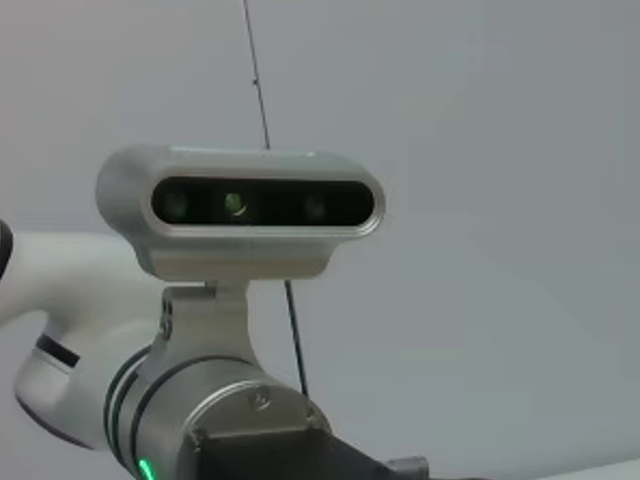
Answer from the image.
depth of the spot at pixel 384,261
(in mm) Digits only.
889
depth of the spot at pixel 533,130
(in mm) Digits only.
890
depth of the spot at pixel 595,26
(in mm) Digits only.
887
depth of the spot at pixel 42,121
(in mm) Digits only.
857
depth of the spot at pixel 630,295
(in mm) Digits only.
907
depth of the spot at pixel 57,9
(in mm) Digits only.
853
